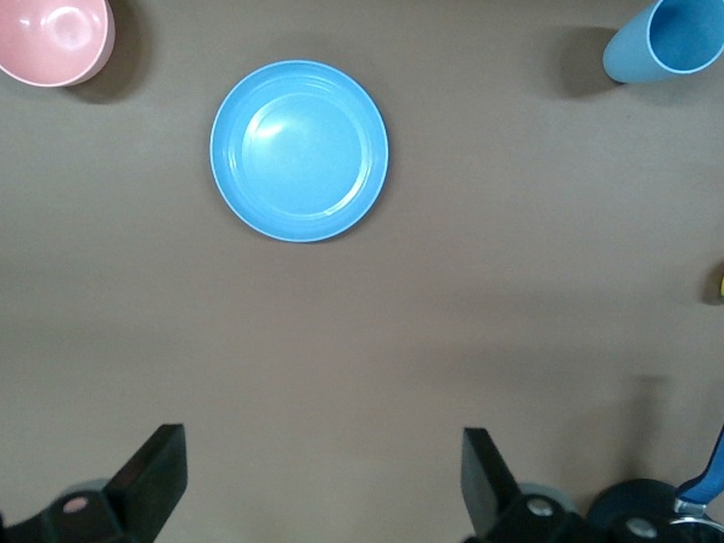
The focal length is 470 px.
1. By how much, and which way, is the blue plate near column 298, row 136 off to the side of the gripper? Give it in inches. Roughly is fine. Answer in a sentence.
To line the gripper up with the blue plate near column 298, row 136, it needs to move 2 in left.
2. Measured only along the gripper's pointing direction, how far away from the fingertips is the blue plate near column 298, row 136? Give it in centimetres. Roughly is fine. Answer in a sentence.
Measured along the approach axis, the fingertips are short of the blue plate near column 298, row 136 by 40 cm.
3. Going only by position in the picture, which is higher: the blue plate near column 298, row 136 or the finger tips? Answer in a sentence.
In the picture, the blue plate near column 298, row 136 appears higher than the finger tips.
